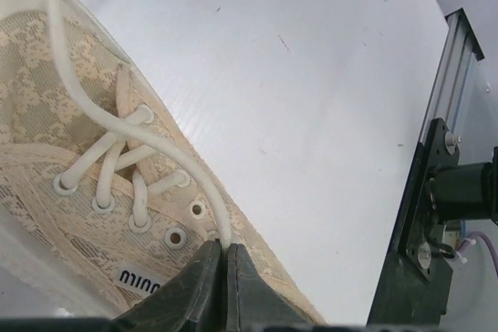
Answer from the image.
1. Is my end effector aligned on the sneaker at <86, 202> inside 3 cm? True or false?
False.
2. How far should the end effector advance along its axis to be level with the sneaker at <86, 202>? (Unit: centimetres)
1.4
